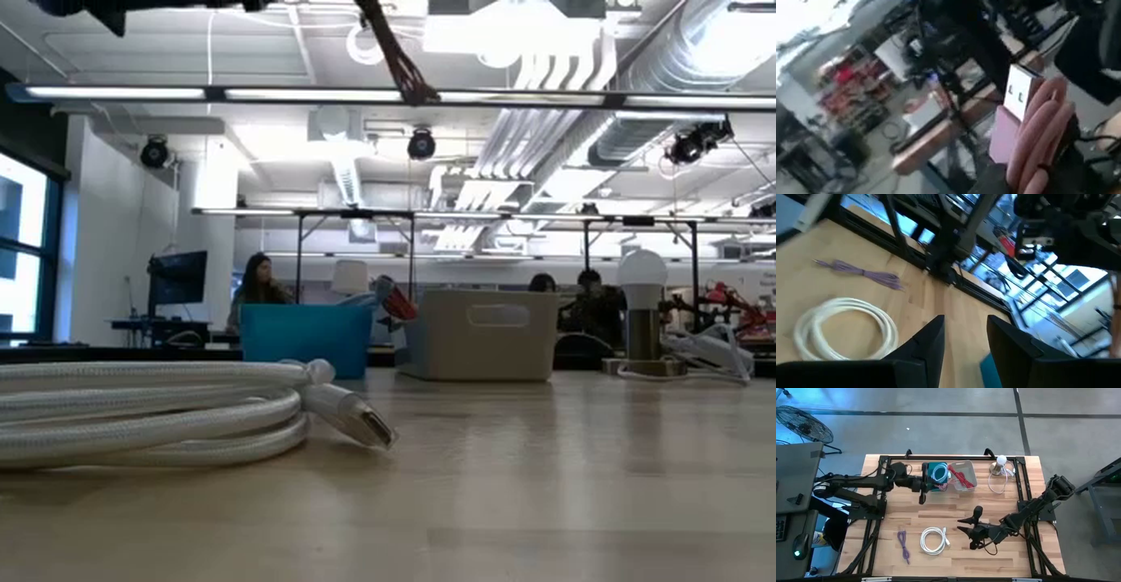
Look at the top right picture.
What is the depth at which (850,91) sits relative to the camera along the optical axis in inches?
222.65

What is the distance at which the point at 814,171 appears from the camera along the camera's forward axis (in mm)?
5623

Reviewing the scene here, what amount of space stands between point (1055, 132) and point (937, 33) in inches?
18.26

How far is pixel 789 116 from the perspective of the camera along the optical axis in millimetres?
5588

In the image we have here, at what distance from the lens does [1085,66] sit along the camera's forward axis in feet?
7.355

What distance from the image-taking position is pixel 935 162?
1.925 metres

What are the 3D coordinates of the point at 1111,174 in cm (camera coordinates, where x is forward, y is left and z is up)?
(60.6, -25.8, -12.2)

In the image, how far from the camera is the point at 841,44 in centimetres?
557.0

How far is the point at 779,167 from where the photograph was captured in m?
5.597

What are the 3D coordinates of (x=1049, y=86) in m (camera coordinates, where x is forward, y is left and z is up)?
(0.100, -0.026, 0.003)

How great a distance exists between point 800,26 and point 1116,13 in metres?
5.674

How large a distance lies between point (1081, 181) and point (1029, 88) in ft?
1.831

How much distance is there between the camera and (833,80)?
5.621 meters

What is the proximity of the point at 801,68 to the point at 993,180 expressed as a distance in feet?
19.073

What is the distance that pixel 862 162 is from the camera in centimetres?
574.9

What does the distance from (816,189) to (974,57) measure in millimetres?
5554

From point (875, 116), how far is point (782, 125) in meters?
1.208

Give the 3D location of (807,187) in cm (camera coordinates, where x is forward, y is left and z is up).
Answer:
(564.7, 191.2, -124.0)
